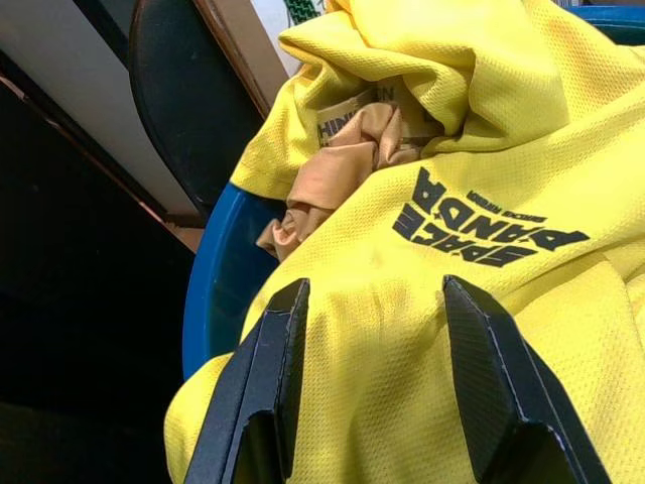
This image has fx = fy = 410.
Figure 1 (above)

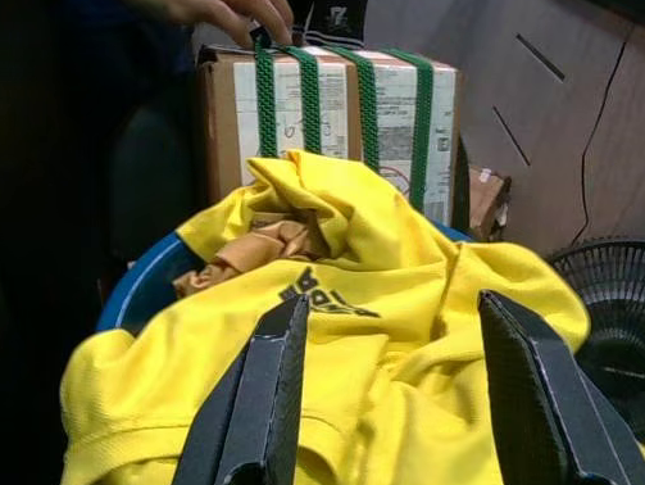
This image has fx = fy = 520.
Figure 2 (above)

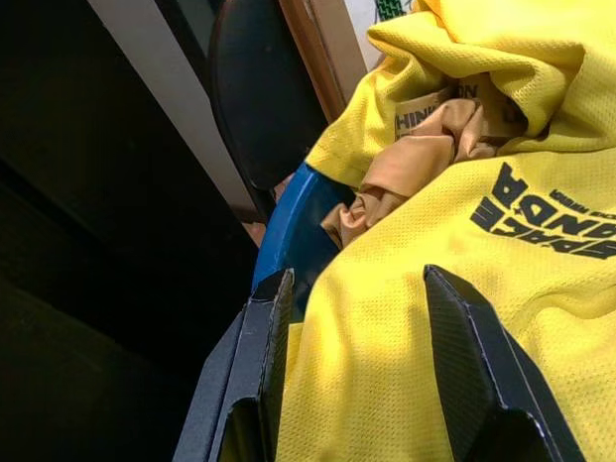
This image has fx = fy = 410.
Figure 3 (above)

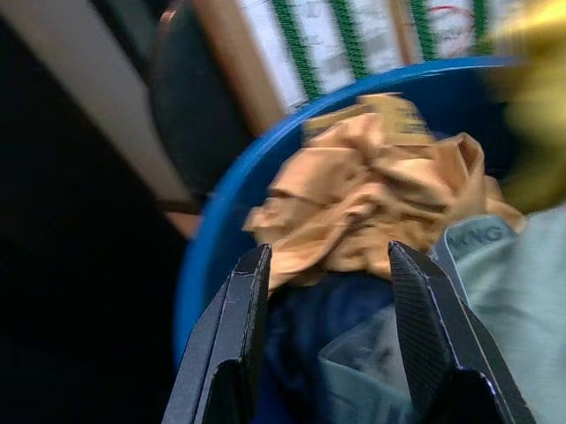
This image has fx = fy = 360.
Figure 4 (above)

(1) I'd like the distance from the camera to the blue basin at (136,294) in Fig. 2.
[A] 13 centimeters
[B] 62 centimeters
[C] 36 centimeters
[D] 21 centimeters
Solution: C
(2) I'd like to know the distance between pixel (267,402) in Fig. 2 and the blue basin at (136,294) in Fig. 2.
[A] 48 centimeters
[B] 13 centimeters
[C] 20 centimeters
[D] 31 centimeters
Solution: D
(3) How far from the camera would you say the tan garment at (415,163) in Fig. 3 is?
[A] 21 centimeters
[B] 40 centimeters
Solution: A
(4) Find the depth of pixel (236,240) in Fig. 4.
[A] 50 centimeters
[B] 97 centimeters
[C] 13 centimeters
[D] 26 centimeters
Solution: D
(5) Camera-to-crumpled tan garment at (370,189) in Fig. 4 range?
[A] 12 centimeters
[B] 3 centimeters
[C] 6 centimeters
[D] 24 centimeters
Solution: D
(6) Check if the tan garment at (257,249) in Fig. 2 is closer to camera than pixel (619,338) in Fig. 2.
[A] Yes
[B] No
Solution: A
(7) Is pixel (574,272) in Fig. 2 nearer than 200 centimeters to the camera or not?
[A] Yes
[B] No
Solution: A
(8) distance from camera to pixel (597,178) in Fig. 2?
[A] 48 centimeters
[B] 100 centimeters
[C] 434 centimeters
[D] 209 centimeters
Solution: B
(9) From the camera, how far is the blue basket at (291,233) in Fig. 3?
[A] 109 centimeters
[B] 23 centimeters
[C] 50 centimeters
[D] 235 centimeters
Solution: B
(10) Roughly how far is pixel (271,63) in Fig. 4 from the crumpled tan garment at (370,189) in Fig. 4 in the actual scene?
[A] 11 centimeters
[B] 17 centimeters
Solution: B
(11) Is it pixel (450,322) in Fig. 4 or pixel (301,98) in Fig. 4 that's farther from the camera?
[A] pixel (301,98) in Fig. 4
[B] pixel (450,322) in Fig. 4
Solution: A
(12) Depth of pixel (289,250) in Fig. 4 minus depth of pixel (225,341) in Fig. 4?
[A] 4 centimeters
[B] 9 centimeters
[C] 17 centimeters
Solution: C
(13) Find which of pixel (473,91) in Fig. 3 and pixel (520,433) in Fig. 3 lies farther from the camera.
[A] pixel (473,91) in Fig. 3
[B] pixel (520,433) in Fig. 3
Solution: A
